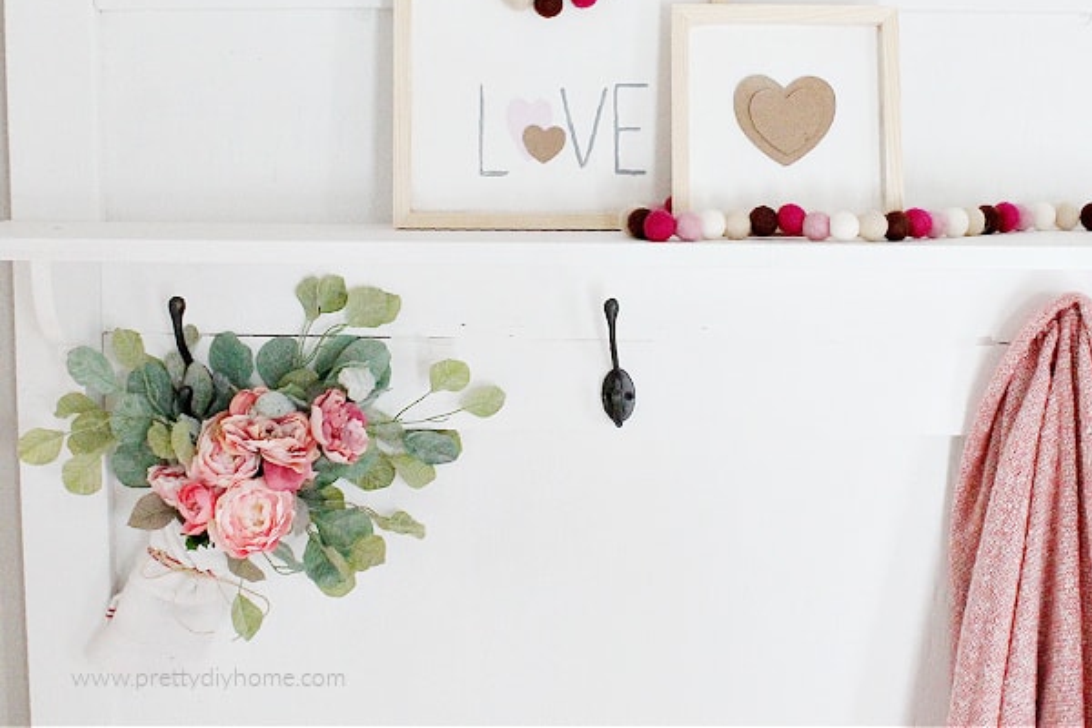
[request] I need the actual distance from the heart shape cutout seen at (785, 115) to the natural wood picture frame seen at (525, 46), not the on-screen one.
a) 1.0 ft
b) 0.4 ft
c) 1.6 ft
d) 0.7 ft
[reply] d) 0.7 ft
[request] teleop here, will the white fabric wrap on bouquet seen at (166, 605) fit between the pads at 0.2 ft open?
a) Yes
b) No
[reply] b) No
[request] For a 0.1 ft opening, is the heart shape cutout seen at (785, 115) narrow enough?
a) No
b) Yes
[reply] a) No
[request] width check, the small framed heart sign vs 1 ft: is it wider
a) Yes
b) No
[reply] b) No
